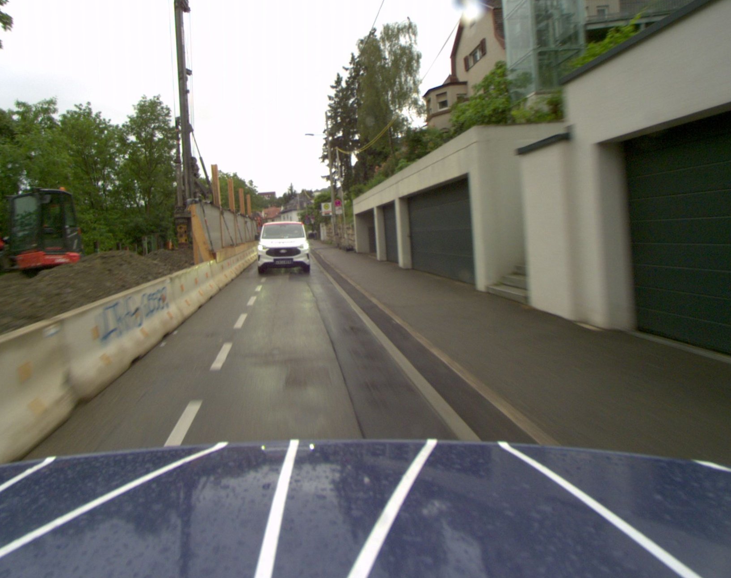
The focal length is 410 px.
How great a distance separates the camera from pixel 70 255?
30.0 ft

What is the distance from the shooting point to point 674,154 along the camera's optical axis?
4.59 meters

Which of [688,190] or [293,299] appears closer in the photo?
[688,190]

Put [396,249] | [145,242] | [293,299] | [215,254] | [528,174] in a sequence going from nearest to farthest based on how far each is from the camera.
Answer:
[528,174] < [293,299] < [215,254] < [396,249] < [145,242]

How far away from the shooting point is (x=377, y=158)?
39.2m

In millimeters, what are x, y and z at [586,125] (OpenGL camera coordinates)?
(2589, 1985, -5227)

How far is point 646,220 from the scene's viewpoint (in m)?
5.12

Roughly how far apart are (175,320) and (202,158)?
29443mm

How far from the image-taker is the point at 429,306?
325 inches

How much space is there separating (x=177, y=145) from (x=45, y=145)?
62.5 feet

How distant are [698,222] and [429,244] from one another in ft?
24.1

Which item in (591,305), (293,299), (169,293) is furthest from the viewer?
(293,299)

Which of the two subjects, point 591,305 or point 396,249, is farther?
point 396,249

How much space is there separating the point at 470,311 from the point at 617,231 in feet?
11.3

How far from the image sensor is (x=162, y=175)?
3270cm

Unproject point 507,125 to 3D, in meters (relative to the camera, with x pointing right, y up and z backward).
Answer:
(6.96, 8.26, -21.17)

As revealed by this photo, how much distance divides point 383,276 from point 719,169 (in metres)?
9.20

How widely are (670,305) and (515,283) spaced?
3186mm

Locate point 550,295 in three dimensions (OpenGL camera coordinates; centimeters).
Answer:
(242, -5, -611)

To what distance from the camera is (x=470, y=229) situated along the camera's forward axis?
8.97 metres

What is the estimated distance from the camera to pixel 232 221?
17338 mm

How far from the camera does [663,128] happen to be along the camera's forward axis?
427cm

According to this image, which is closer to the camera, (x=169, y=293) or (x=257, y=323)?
(x=169, y=293)
